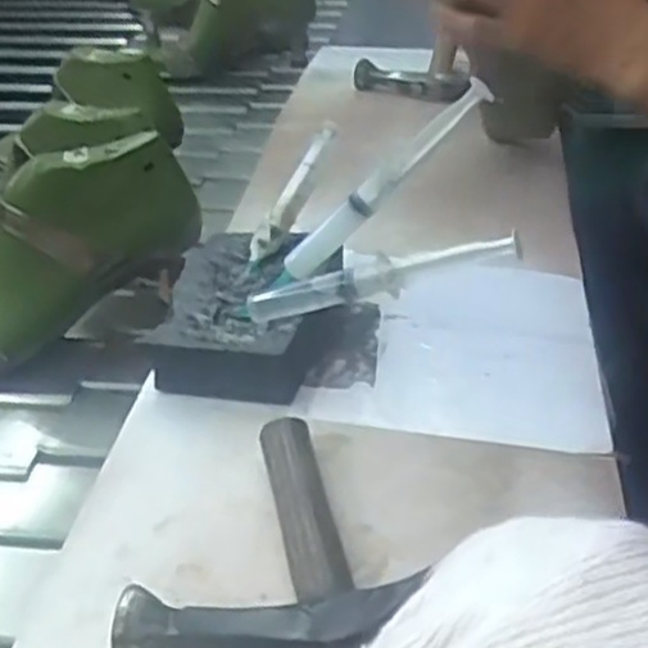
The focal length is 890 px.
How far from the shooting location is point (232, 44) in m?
1.13

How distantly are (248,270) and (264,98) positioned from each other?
575 millimetres

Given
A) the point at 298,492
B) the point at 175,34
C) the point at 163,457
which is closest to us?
the point at 298,492

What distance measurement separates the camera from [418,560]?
0.39 m

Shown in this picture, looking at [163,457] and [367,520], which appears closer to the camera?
[367,520]

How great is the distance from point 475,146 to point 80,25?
0.84m

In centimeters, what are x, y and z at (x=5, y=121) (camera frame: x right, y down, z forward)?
(-34.6, -22.1, 99.6)

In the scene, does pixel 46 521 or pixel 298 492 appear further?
pixel 46 521

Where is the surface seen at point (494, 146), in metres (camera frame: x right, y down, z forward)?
(0.143, -0.148, 0.736)

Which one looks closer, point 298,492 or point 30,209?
point 298,492

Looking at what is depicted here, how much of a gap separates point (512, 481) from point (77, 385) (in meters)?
0.31

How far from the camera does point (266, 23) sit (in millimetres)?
1125

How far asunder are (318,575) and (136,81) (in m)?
0.54

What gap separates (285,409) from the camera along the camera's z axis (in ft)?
1.55

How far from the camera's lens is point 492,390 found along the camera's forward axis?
18.92 inches

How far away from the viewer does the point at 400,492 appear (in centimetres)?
41.9

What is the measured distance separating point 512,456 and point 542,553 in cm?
27.4

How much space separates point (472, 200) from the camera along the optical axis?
68.1cm

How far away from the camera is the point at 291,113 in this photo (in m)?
0.82

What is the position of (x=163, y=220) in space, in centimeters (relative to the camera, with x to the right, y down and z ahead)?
(-11.0, -7.1, 62.1)

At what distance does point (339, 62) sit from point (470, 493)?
0.65 meters

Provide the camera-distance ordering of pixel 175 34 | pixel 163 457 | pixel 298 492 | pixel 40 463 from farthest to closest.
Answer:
pixel 175 34
pixel 40 463
pixel 163 457
pixel 298 492

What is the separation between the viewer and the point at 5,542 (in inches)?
19.04
